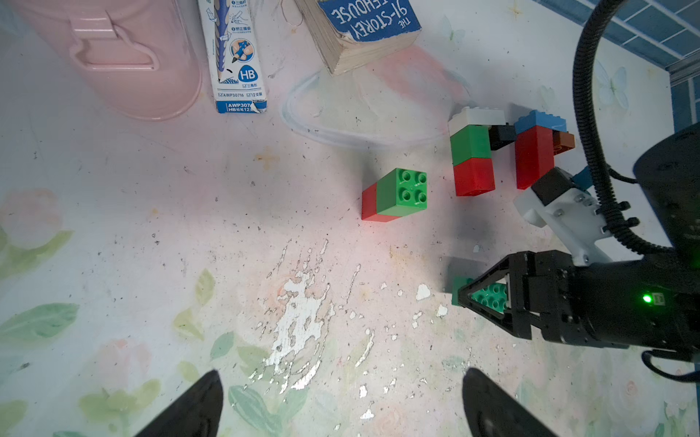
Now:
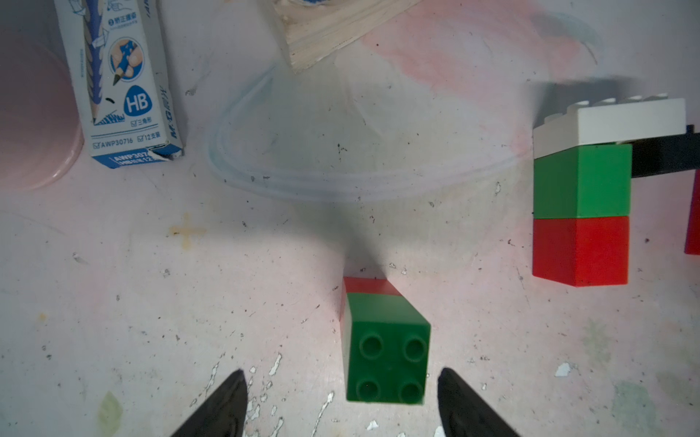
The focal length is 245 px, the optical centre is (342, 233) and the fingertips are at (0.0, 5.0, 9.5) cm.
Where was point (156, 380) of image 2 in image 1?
[242, 259]
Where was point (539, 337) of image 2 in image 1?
[463, 230]
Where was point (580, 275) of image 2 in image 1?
[476, 185]
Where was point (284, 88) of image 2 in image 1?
[325, 83]
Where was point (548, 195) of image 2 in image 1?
[457, 149]
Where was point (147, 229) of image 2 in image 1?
[240, 155]
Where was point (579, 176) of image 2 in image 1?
[469, 138]
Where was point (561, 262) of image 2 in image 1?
[467, 181]
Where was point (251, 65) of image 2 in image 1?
[307, 67]
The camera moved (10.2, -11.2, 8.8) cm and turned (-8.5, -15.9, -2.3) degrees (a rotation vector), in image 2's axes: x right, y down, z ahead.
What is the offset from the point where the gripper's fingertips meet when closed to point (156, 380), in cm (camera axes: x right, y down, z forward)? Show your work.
Match in image 1: (242, 259)
Lens distortion: small
Corrected for the turn = (242, 259) rotated by (8.5, 15.9, 2.3) degrees = (315, 219)
Disparity in y = 219 - 380 = -161 px
Pixels from centre = 219 - 233 = -14 px
Depth = (focal length * move down - pixels from centre * move ahead) / disparity = (245 * (-11.2) - (-14) * 8.8) / (-161) = (-2744 - (-123.2)) / (-161) = -2620.8 / (-161) = 16.3 cm
Right of the camera ≈ -12.3 cm
Down from the camera ≈ 9.1 cm
From the fingertips = (right, down, depth) - fingertips = (-12.3, 9.1, 16.3) - (0.0, 5.0, 9.5) = (-12.3, 4.1, 6.8) cm
Would closing now pinch that exact spot? no
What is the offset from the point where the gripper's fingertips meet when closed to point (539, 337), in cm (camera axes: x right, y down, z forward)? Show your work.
Match in image 1: (463, 230)
Lens distortion: small
Corrected for the turn = (463, 230) rotated by (8.5, 15.9, 2.3) degrees = (567, 196)
Disparity in y = 196 - 337 = -141 px
Pixels from centre = 196 - 233 = -37 px
Depth = (focal length * move down - pixels from centre * move ahead) / disparity = (245 * (-11.2) - (-37) * 8.8) / (-141) = (-2744 - (-325.6)) / (-141) = -2418.4 / (-141) = 17.2 cm
Right of the camera ≈ 13.9 cm
Down from the camera ≈ 6.8 cm
From the fingertips = (right, down, depth) - fingertips = (13.9, 6.8, 17.2) - (0.0, 5.0, 9.5) = (13.9, 1.8, 7.7) cm
Would closing now pinch that exact spot? no
